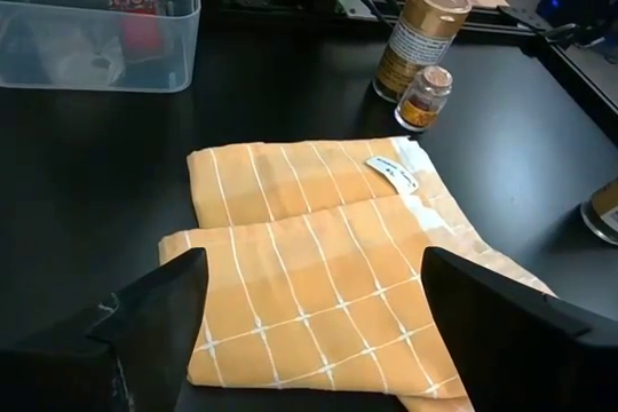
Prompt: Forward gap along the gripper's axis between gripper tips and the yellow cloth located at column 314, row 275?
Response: approx. 13.0 cm

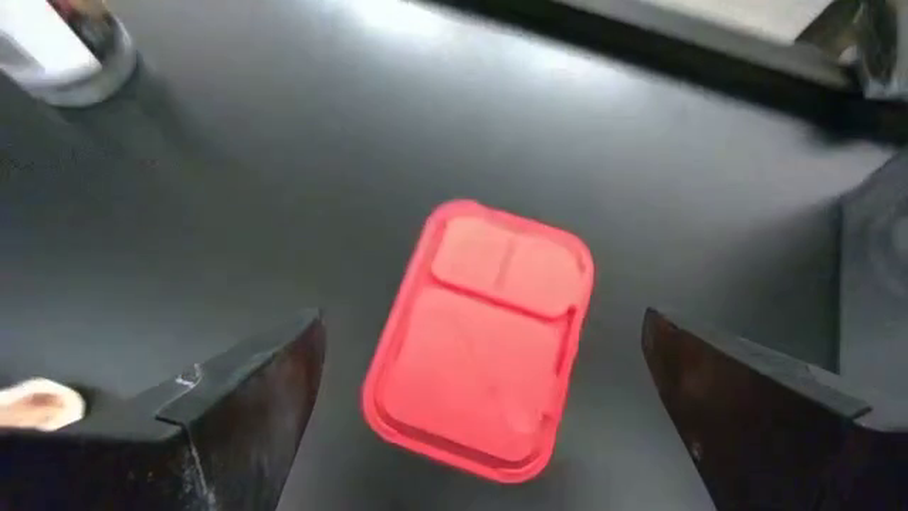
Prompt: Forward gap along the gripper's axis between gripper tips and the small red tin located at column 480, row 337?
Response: approx. 0.5 cm

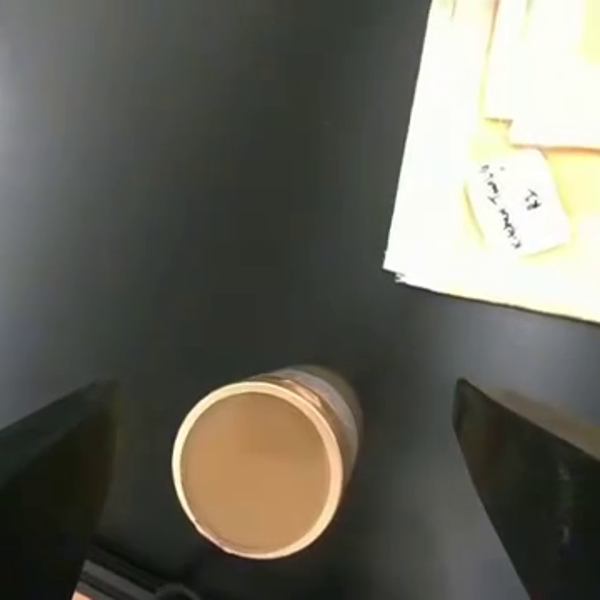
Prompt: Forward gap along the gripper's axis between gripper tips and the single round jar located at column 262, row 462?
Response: approx. 5.6 cm

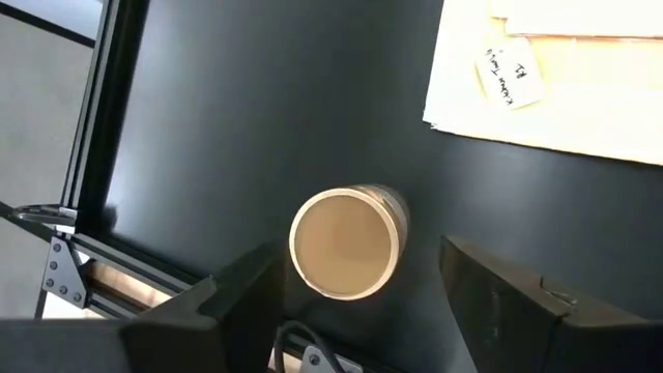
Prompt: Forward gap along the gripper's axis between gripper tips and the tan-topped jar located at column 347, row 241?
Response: approx. 6.0 cm

